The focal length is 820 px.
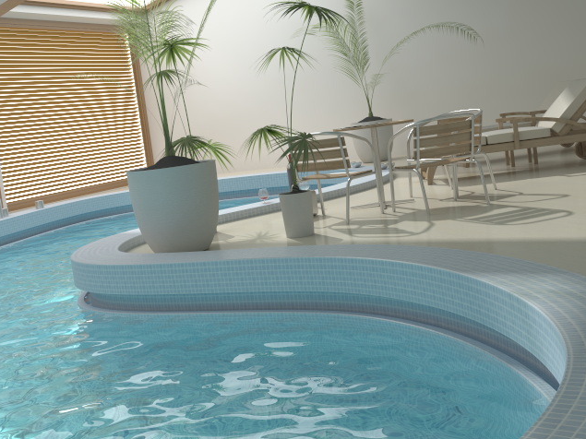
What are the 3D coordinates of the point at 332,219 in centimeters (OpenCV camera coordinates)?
(32, 0, 676)

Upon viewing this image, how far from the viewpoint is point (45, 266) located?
7.90 m

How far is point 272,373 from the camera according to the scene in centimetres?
373

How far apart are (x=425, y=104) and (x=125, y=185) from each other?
5630mm

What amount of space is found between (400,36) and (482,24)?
1302 mm

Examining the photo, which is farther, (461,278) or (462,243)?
(462,243)

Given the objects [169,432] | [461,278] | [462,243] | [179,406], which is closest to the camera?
[169,432]

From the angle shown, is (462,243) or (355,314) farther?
(462,243)

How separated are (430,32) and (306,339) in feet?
32.8

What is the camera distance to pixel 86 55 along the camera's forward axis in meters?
14.7

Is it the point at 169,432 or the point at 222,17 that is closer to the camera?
the point at 169,432

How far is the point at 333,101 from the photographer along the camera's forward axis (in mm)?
14174

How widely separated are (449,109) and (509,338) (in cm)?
1035

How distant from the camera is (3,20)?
12447mm

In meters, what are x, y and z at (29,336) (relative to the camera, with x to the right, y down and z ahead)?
(-1.65, 0.73, 5.04)

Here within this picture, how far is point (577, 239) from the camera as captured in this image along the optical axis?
4.68m

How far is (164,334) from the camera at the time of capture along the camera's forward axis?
4681 millimetres

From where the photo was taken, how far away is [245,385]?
360 cm

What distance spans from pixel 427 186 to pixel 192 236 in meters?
3.36

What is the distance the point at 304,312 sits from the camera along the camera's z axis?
4785 mm

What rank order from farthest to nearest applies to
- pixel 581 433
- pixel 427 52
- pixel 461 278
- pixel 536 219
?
pixel 427 52 → pixel 536 219 → pixel 461 278 → pixel 581 433

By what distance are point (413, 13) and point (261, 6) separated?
109 inches

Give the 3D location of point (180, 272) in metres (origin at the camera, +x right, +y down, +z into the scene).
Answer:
(-0.70, 0.33, 5.09)
